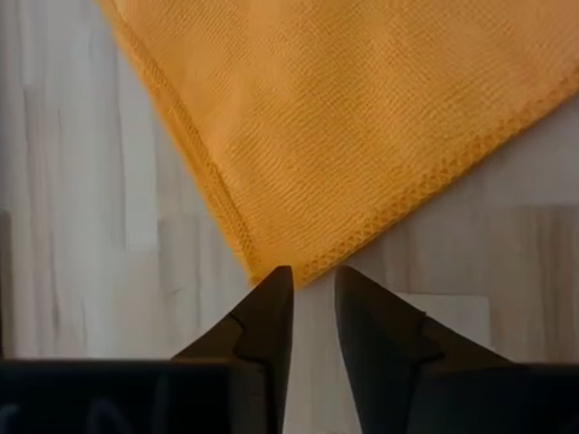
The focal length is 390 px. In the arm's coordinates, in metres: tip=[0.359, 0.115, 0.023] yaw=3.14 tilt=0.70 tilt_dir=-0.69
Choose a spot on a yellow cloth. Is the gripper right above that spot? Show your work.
Yellow cloth: pixel (337, 101)
Going straight down, the gripper lands at: (360, 281)
Offset right in the picture ~ -0.003 m
Offset up in the picture ~ 0.060 m
Picture right, in the arm's axes = (cos(yaw), sin(yaw)) = (cos(3.14), sin(3.14)) = (-1.000, 0.002)
Picture up, in the arm's axes = (-sin(yaw), cos(yaw)) = (-0.002, -1.000)
Move = offset right * picture right + offset up * picture up = -0.003 * (-1.000, 0.002) + 0.060 * (-0.002, -1.000) = (0.003, -0.060) m
Goal = tip + move = (0.359, 0.115) + (0.003, -0.060) = (0.362, 0.055) m
Length of the move = sqrt(0.003**2 + (-0.060)**2) = 0.060 m
Lined up (within 0.02 m)? 0.060 >= 0.02, so no
